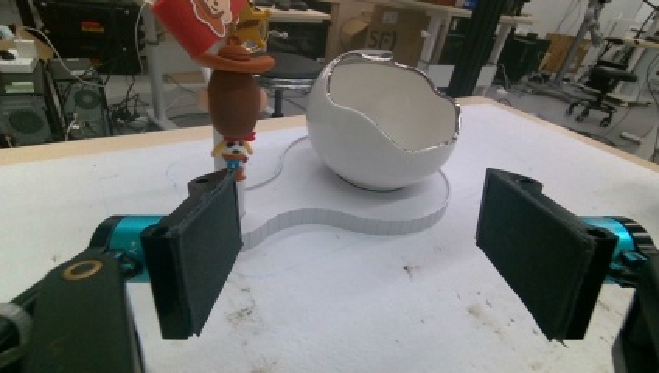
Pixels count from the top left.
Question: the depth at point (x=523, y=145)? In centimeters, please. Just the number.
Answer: 53.1

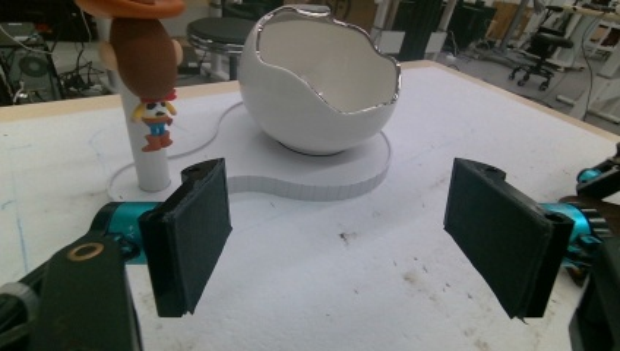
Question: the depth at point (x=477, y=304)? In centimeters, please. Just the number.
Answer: 19.9

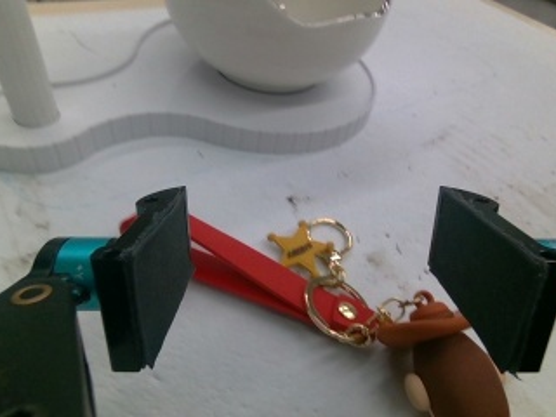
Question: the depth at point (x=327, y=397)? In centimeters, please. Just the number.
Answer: 13.4

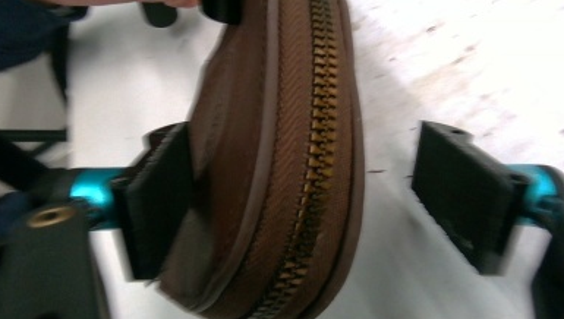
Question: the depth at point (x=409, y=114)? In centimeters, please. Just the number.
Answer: 12.6

